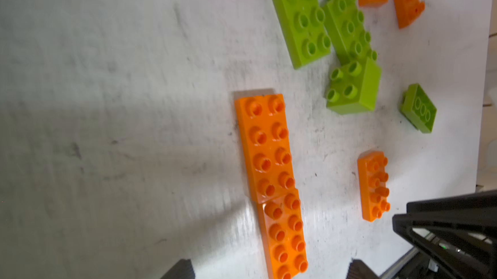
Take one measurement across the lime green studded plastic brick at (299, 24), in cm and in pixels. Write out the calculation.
True size ≈ 3.2 cm
Opposite edges: (282, 30), (325, 17)
Size in pixels = √((325 − 282)² + (30 − 17)²) = 45 px
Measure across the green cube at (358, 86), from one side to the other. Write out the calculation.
True size ≈ 3.5 cm
Opposite edges: (331, 81), (378, 90)
Size in pixels = √((378 − 331)² + (90 − 81)²) = 48 px
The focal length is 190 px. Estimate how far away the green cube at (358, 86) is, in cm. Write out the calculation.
Depth = focal length × true size / size in pixels = 190 × 3.5 / 48 = 13.9 cm
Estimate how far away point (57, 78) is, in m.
0.08
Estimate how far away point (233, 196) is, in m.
0.12
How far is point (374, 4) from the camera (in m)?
0.17
